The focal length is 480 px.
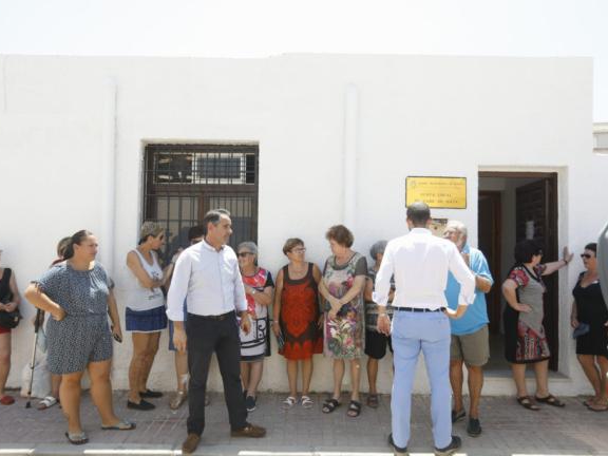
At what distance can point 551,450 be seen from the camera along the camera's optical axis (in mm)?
3929

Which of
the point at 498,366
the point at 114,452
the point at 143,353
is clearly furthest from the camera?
the point at 498,366

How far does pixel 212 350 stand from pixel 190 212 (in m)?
2.20

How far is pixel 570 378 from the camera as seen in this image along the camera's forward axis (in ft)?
17.3

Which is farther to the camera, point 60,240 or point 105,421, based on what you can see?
point 60,240

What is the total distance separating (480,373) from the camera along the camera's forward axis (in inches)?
170

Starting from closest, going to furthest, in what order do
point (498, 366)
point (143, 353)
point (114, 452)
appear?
1. point (114, 452)
2. point (143, 353)
3. point (498, 366)

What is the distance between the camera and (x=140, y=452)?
3.86 m

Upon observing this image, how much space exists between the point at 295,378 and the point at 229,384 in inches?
43.9

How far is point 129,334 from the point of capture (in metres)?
5.40

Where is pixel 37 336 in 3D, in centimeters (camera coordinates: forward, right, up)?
(499, -273, -111)

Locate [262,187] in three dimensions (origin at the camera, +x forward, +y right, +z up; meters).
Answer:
(5.41, -0.47, 0.45)

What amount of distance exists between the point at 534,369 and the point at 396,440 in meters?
2.42

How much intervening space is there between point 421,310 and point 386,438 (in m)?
1.32

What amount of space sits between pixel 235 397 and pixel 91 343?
4.23 ft

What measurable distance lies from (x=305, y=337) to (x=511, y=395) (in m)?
2.42

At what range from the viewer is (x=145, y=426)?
4.37 m

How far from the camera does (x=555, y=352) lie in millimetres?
5579

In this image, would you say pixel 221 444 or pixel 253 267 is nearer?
pixel 221 444

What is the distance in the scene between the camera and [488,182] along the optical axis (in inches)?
323

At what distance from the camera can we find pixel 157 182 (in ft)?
18.9

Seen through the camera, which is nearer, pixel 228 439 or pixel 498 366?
pixel 228 439

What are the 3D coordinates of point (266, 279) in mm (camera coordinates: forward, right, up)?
(5025, -390, -533)
